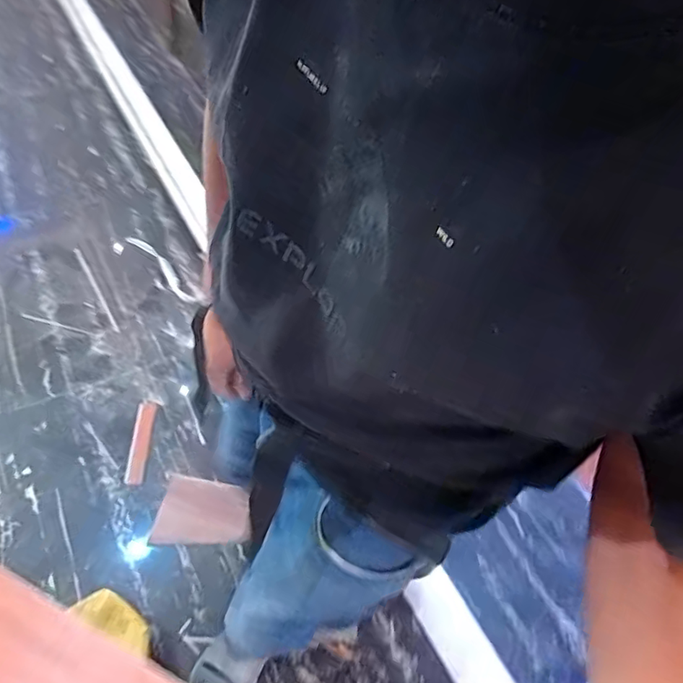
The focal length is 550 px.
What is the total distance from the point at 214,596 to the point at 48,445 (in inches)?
23.73

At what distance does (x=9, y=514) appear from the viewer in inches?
51.66

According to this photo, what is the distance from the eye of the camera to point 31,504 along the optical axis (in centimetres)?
133.8

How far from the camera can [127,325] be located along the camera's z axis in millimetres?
1729

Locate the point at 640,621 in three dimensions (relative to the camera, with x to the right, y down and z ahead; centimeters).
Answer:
(19.9, 18.7, 36.3)

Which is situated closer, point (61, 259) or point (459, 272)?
point (459, 272)

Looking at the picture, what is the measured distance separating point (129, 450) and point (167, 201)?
108.6 centimetres

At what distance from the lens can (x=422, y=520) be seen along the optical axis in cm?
51.4

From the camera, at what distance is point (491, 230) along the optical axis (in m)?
0.208

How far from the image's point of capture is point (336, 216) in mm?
268

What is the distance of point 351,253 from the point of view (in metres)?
0.268

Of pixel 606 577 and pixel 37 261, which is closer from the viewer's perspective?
pixel 606 577

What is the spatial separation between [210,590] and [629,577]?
1.109 m

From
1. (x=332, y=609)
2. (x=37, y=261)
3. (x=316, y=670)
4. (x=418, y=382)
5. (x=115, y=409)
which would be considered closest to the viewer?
(x=418, y=382)

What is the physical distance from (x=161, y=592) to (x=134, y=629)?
0.489 feet

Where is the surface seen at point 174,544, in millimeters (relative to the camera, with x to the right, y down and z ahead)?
(-408, 494, 1332)

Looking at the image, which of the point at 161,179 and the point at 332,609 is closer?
the point at 332,609

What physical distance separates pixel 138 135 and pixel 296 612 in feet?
7.980

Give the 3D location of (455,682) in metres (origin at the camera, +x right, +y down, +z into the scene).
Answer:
(0.263, 0.783, 1.254)

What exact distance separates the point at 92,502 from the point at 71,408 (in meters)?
0.292

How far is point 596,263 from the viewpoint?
19.2cm

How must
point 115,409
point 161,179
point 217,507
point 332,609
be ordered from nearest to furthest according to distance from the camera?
1. point 332,609
2. point 217,507
3. point 115,409
4. point 161,179

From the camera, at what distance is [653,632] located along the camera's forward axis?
355mm
